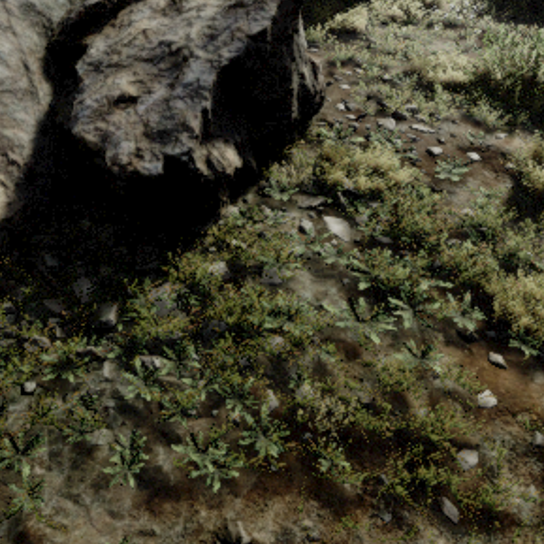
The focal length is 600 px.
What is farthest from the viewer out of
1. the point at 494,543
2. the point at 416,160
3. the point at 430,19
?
the point at 430,19

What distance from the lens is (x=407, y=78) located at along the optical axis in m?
6.27

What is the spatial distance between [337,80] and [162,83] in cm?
271

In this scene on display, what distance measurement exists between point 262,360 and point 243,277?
2.24 ft

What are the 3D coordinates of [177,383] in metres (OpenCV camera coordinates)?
(-0.52, 0.60, 3.30)

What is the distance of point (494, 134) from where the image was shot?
5613 millimetres

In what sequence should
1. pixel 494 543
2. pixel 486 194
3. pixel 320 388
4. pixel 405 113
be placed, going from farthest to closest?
pixel 405 113, pixel 486 194, pixel 320 388, pixel 494 543

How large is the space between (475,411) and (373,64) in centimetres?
429

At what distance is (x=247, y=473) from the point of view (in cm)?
296

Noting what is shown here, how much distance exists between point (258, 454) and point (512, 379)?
1.56 m

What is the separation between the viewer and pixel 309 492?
2915 mm

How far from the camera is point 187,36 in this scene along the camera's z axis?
4.07 m

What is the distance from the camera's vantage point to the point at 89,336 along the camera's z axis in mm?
3436

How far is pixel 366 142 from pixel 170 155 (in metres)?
2.26

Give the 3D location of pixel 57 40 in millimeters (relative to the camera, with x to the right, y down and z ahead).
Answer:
(-1640, -1774, 4516)

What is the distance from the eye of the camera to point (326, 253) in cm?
416

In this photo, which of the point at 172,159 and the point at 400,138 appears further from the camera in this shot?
the point at 400,138

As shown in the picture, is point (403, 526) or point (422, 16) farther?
point (422, 16)

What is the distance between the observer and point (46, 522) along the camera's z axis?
2.66 metres

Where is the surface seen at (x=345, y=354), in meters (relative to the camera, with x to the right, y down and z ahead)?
(0.43, 0.48, 3.55)

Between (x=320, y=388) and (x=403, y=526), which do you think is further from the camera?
(x=320, y=388)

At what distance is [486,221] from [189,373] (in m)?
2.54

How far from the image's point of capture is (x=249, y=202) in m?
4.54
